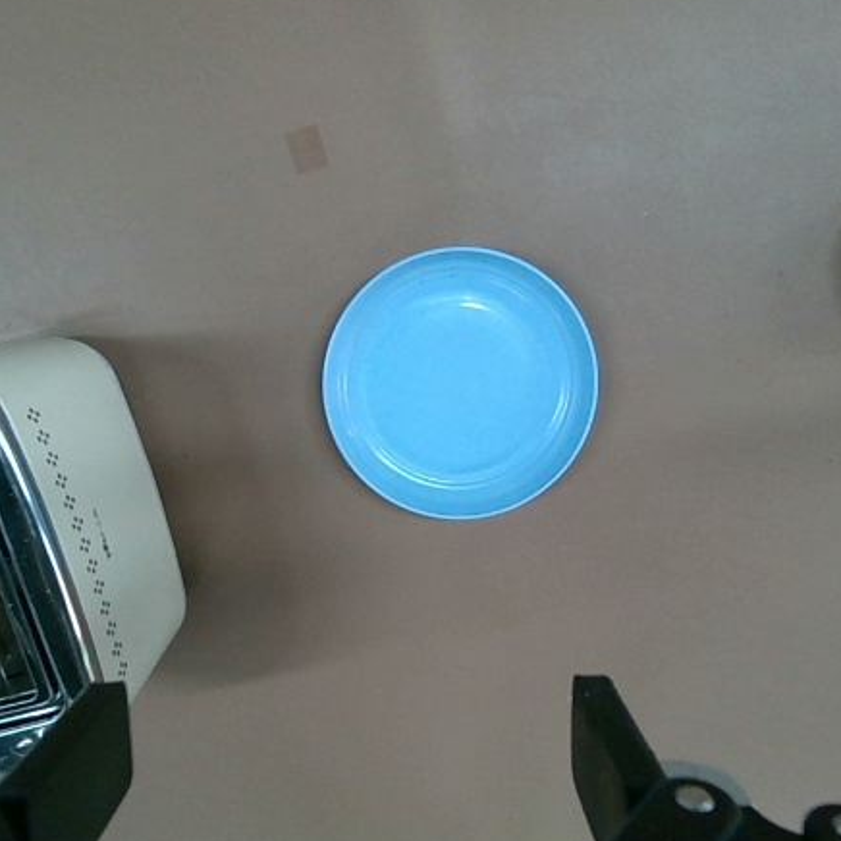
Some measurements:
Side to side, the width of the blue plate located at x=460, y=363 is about 20.1 centimeters.
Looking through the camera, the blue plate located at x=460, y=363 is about 55.3 centimeters away.
